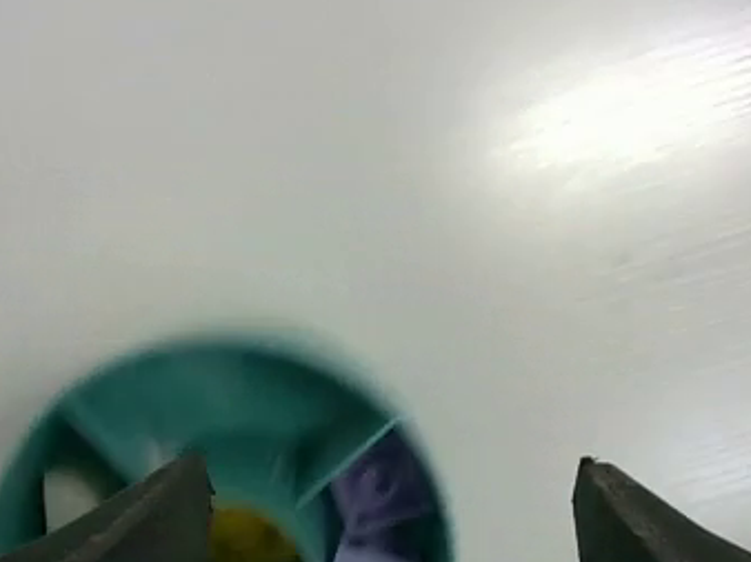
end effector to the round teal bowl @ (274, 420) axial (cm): 11.1
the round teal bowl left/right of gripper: left
